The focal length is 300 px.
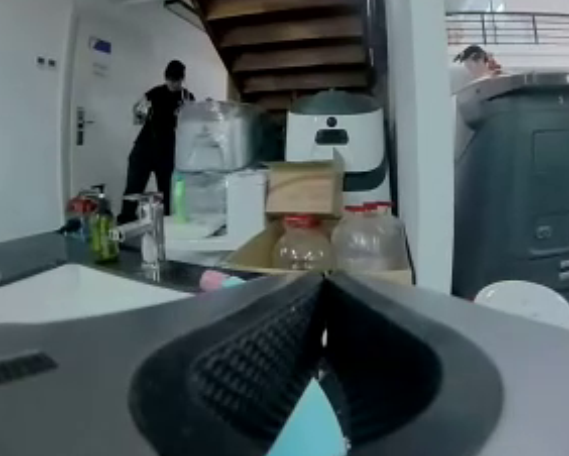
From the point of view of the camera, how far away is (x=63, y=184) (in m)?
2.44

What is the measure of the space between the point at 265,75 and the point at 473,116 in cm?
210.1

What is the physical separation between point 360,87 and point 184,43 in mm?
2520

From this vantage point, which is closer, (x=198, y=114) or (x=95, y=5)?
(x=198, y=114)

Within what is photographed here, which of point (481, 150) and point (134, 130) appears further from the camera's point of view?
point (134, 130)

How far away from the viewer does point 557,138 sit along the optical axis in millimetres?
667

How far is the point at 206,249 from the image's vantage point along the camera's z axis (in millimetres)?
1407

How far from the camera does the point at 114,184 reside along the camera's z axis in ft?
9.64

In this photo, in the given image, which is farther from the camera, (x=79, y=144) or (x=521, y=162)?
(x=79, y=144)

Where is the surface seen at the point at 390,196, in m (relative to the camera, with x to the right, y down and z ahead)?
(0.564, -0.150, 1.579)

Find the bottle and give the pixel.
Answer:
(299, 452)

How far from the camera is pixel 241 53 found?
7.542ft

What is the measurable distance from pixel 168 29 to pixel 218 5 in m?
1.73

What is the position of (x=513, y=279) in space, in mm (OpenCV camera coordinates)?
(688, 205, 819)

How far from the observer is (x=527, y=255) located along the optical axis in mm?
783

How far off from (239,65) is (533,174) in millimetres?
2356

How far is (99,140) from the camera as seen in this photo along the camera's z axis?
8.825ft

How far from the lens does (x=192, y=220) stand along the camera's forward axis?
1.52 m
